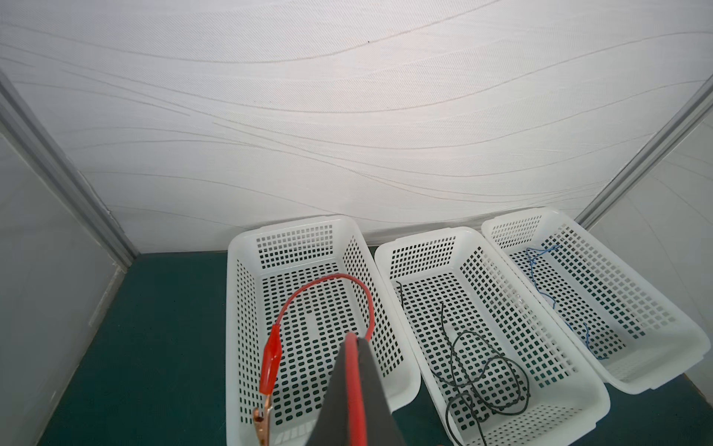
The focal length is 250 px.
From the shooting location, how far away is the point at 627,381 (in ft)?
1.280

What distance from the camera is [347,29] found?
342 millimetres

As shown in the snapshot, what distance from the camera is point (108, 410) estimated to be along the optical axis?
15.20 inches

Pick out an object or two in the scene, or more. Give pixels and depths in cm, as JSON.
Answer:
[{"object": "red clip lead", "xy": [331, 275], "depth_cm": 54.7}]

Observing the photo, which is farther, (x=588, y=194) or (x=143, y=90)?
(x=588, y=194)

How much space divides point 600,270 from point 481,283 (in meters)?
0.288

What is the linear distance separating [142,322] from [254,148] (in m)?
0.379

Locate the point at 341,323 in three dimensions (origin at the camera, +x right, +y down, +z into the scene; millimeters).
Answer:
(-23, 204, 502)

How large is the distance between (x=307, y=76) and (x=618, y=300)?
769mm

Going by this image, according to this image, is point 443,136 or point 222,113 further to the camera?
point 443,136

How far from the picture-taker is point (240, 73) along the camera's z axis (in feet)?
1.190

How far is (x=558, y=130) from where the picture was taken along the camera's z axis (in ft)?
1.663

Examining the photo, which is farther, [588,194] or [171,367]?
[588,194]

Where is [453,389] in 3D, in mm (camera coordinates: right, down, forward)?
(180, 291, 444)

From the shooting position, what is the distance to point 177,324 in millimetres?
480

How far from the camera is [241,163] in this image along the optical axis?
462mm

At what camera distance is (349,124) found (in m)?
0.437

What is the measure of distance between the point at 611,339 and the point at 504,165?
409 millimetres
